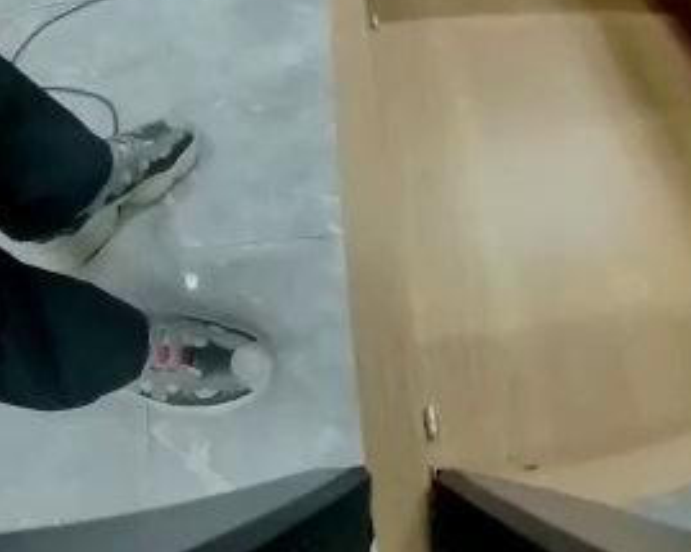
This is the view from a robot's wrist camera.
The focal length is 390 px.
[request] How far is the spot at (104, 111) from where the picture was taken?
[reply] The estimated depth of the spot at (104, 111) from the camera is 24.2 in.
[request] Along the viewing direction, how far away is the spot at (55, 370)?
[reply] The picture puts the spot at (55, 370) at a depth of 11.7 in.
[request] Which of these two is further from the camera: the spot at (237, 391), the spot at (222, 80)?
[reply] Measured from the camera, the farther of the spot at (237, 391) and the spot at (222, 80) is the spot at (222, 80).
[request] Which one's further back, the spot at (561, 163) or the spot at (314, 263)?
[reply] Between the spot at (561, 163) and the spot at (314, 263), the one lying at greater depth is the spot at (314, 263).
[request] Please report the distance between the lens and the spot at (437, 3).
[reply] Relative to the camera, the spot at (437, 3) sits at a depth of 9.2 in.
